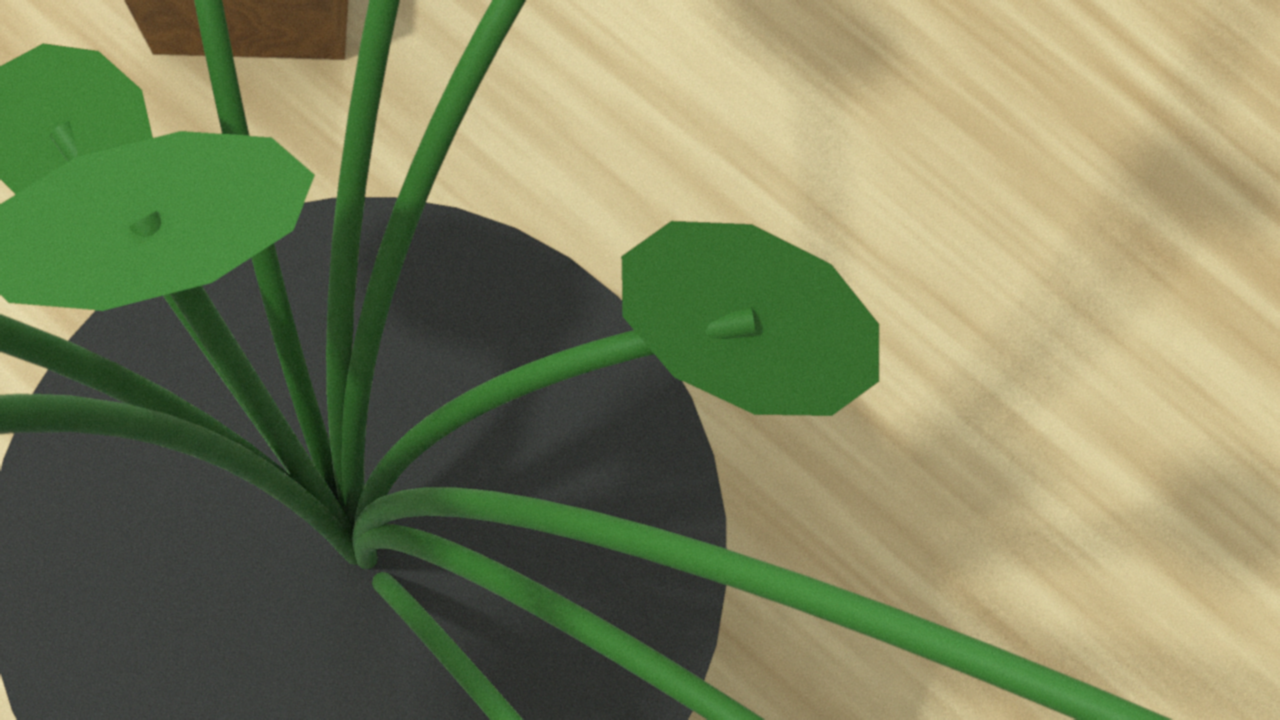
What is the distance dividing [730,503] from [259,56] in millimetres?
161

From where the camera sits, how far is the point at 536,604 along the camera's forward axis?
338 mm

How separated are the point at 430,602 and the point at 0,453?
17.6 centimetres

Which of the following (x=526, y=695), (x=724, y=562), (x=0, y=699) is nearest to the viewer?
(x=724, y=562)

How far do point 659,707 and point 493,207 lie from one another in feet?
0.612

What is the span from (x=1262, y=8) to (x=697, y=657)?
10.21 inches

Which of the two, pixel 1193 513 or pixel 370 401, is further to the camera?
pixel 1193 513

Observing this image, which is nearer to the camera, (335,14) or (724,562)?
(724,562)

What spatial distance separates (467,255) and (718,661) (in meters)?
0.149

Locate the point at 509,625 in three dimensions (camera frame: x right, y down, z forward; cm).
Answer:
(-2.4, 4.9, 46.7)

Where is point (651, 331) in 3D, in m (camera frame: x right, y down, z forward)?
(0.002, -0.004, 0.343)

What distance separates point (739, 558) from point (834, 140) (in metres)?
0.345

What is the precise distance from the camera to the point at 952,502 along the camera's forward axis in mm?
599

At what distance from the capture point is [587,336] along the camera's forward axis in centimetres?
48.0

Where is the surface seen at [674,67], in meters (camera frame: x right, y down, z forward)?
(0.009, -0.072, 0.624)

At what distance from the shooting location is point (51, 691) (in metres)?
0.464

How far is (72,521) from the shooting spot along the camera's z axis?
1.547 ft

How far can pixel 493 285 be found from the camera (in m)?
0.482

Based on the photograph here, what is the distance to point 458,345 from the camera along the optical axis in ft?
1.573

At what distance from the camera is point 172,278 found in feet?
0.985

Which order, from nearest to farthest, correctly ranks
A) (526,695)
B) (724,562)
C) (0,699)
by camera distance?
(724,562) < (526,695) < (0,699)

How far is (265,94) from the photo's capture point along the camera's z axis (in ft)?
2.042
